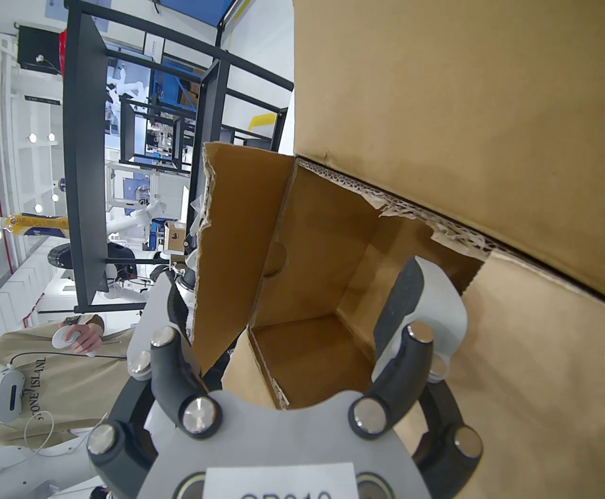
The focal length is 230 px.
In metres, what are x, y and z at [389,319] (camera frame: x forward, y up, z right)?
(0.085, -0.028, 0.034)

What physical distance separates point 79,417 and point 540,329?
98.9 centimetres

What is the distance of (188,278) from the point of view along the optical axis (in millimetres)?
454

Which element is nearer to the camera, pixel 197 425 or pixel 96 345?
pixel 197 425

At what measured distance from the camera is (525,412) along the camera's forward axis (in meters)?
0.07

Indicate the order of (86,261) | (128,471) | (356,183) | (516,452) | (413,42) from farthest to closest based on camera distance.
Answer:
(86,261) > (356,183) > (413,42) > (516,452) > (128,471)

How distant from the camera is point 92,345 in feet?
2.22

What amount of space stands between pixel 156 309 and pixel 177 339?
0.85 inches

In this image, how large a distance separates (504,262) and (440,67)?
0.296 feet

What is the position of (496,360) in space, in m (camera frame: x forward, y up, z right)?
(0.082, -0.045, 0.076)

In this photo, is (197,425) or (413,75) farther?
(413,75)

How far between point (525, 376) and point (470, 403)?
26mm

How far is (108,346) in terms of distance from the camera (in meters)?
0.71

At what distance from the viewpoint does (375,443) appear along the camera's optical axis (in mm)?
51

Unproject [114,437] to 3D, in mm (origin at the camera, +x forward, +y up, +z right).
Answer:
(55, -50, -48)

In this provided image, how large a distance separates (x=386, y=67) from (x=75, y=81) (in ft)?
2.23

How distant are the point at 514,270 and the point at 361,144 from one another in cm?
10.3

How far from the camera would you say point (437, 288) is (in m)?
0.08

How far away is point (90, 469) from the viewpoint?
0.39 metres

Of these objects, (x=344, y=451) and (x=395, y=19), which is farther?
(x=395, y=19)

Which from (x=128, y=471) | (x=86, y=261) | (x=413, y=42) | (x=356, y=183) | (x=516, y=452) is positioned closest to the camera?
(x=128, y=471)

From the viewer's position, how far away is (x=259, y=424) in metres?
0.06

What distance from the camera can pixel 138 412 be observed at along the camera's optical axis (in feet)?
0.21
